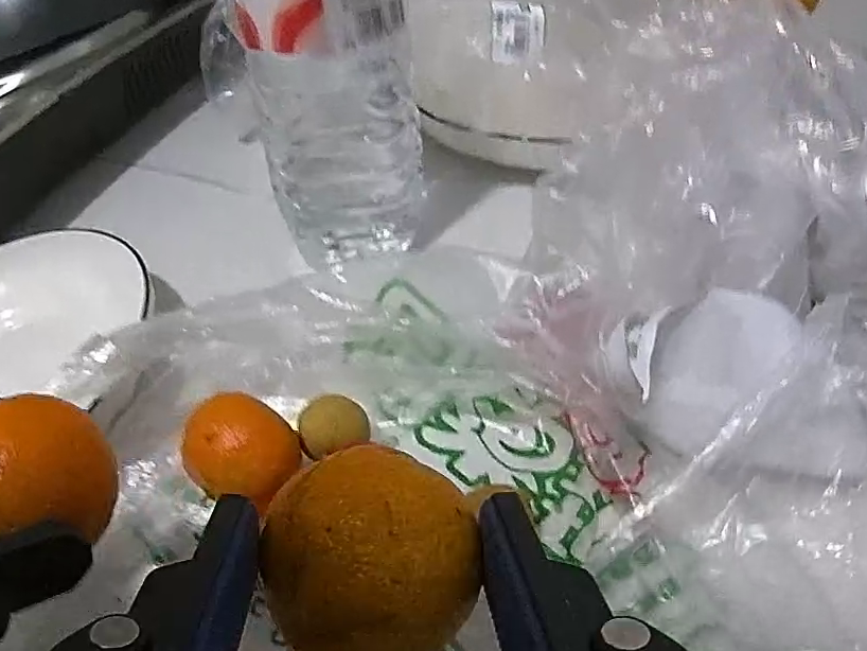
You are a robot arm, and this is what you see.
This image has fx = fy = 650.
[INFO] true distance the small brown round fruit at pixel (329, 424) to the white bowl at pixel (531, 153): 18.9 cm
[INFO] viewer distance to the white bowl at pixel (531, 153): 31.8 cm
